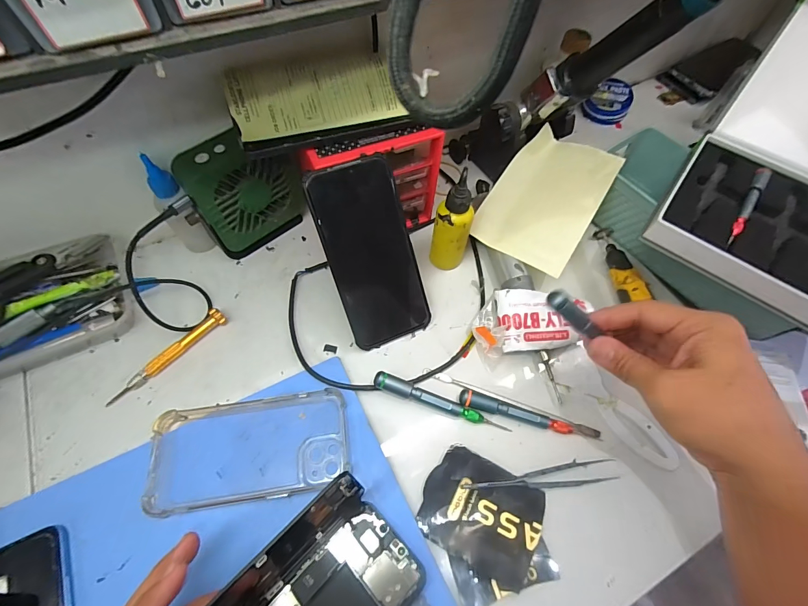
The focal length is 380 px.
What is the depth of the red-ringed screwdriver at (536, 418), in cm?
33.2
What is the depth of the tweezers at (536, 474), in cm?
31.0
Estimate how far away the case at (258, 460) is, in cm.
30.5
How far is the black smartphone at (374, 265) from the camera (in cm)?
34.1
